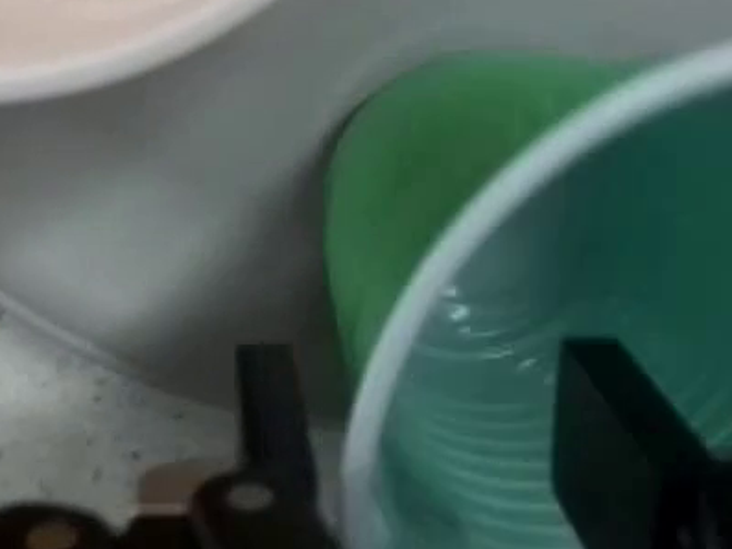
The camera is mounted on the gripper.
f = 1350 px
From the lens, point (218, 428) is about 0.27 m away.
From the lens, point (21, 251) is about 0.24 m away.
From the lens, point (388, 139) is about 0.22 m away.
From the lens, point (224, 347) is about 0.25 m away.
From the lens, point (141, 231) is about 0.24 m away.
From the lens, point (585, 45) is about 0.25 m away.
